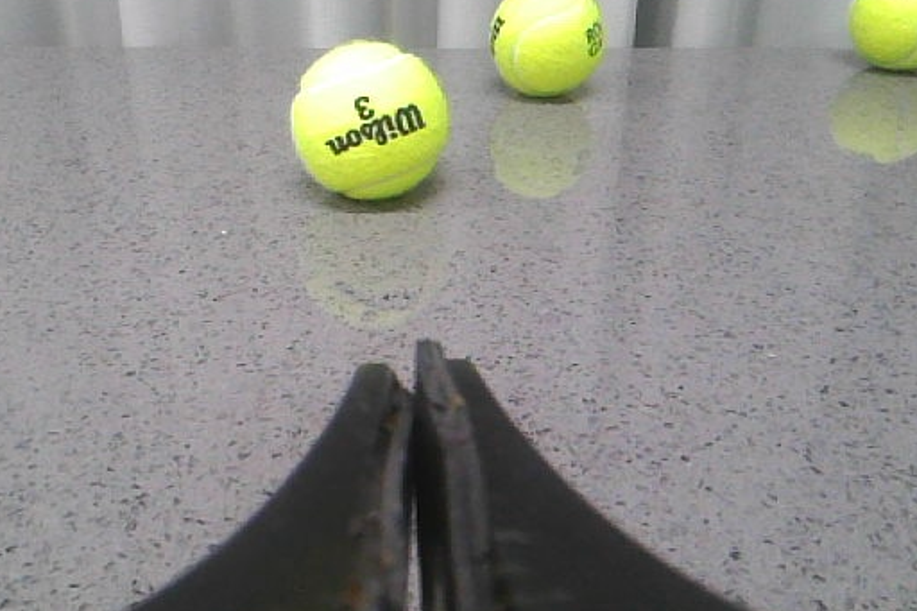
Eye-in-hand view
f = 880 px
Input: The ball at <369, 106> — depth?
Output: Around 34.9 centimetres.
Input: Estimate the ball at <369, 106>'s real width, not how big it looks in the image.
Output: Maybe 6.3 centimetres.
